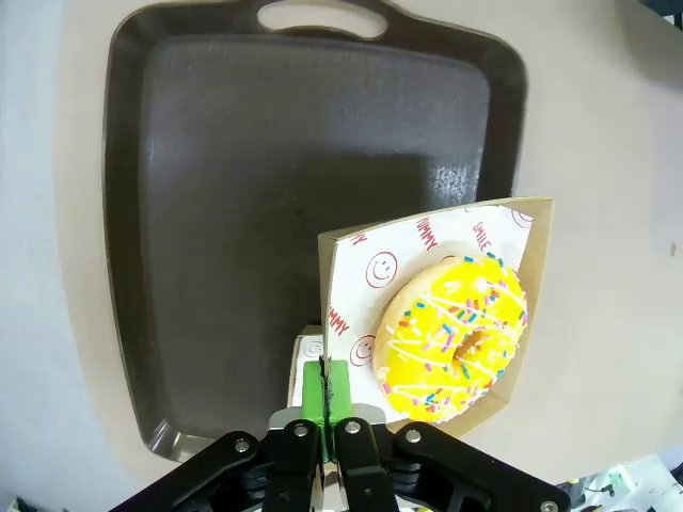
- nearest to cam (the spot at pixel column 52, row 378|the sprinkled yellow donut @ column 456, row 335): The sprinkled yellow donut @ column 456, row 335.
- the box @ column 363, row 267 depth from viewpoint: 15.4 cm.
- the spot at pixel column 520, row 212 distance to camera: 18.2 cm.
